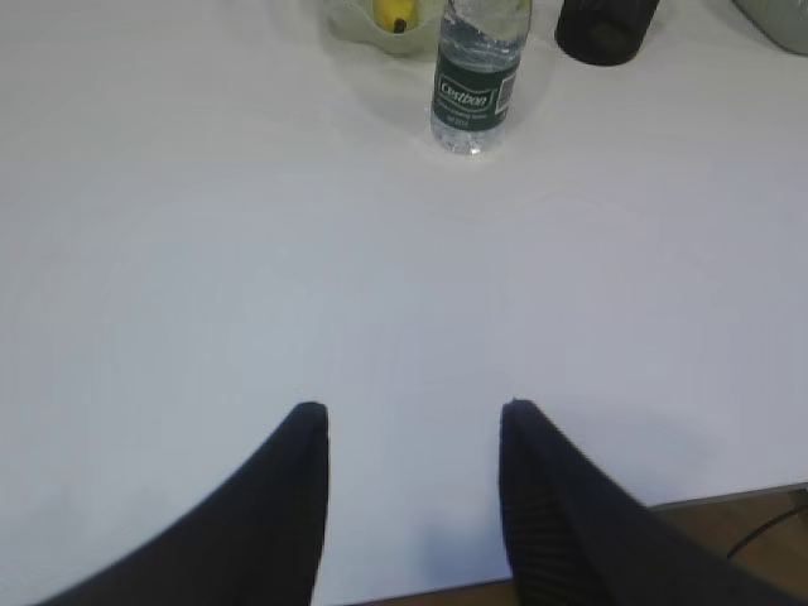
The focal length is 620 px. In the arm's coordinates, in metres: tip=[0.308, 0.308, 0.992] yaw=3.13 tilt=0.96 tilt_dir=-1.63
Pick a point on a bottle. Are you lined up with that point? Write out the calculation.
Bottle: at (484, 32)
Where the gripper would land if lowered straight down: (374, 600)
Offset right in the image: about 0.055 m
Offset up in the image: about 0.324 m
Image right, in the arm's axes = (cos(yaw), sin(yaw)) = (cos(3.13), sin(3.13)) = (-1.000, 0.012)
Image up, in the arm's axes = (-sin(yaw), cos(yaw)) = (-0.012, -1.000)
Move = offset right * image right + offset up * image up = 0.055 * (-1.000, 0.012) + 0.324 * (-0.012, -1.000) = (-0.059, -0.323) m
Goal = tip + move = (0.308, 0.308) + (-0.059, -0.323) = (0.249, -0.015) m
Length of the move = sqrt((-0.059)^2 + (-0.323)^2) = 0.328 m
Lined up (within 0.02 m)? 0.328 >= 0.02, so no
